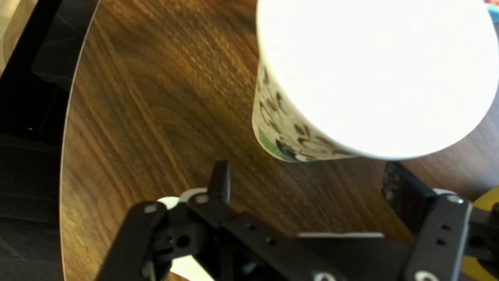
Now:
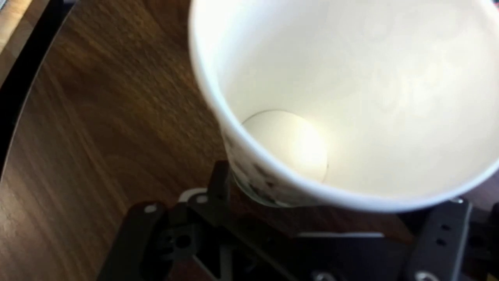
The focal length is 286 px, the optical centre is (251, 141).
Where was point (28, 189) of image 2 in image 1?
[89, 130]
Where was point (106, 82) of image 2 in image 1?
[149, 40]
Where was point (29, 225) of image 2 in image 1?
[92, 159]
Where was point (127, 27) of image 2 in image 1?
out of view
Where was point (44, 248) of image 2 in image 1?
[105, 178]
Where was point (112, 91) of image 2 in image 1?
[155, 49]
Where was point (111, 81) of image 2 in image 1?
[154, 40]
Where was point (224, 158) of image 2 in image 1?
[251, 115]
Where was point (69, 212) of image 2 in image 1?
[124, 151]
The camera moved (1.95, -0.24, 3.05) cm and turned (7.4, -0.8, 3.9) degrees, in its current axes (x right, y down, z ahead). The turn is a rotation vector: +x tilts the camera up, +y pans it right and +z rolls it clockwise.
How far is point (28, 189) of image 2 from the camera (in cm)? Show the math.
Match in image 1: (89, 130)
Lens distortion: small
Without the rotation = (89, 130) rotated by (-7.4, 0.8, -3.9) degrees = (94, 178)
Shift in x = 94 - 28 = 66 px
Pixels from centre = 94 - 251 = -157 px
Depth = (focal length * move right - pixels from centre * move ahead) / shift = (286 * 1.95 - (-157) * 3.05) / 66 = (557.7 - (-478.85)) / 66 = 1036.55 / 66 = 15.7 cm
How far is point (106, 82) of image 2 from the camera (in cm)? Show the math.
Match in image 1: (149, 40)
Lens distortion: small
Without the rotation = (149, 40) rotated by (-7.4, 0.8, -3.9) degrees = (152, 87)
Shift in x = 152 - 106 = 46 px
Pixels from centre = 152 - 251 = -99 px
Depth = (focal length * move right - pixels from centre * move ahead) / shift = (286 * 1.95 - (-99) * 3.05) / 46 = (557.7 - (-301.95)) / 46 = 859.65 / 46 = 18.7 cm
